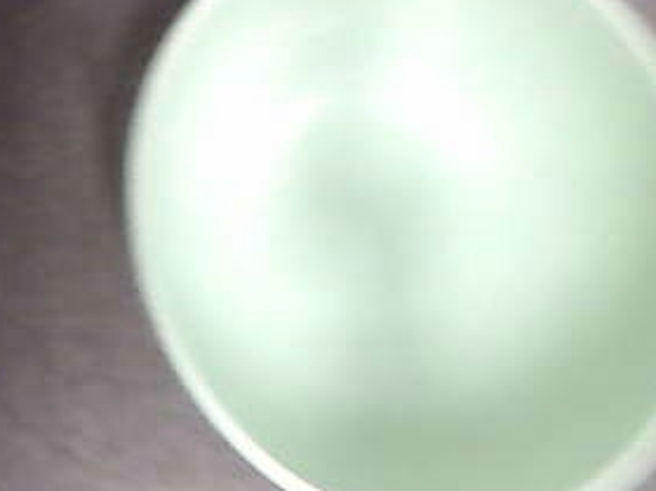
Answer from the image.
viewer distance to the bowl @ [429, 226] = 288 mm
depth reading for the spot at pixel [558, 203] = 280 mm
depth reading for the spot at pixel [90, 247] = 263 mm
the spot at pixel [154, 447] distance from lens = 257 mm
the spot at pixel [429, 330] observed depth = 277 mm
